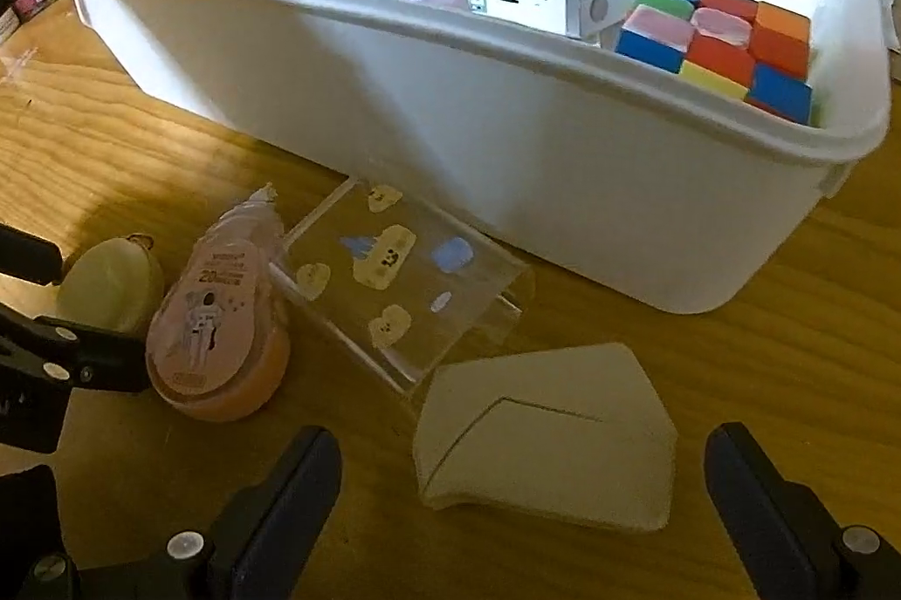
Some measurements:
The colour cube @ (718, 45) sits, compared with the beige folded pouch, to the right in the photo.
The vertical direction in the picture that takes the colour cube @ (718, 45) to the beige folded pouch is down.
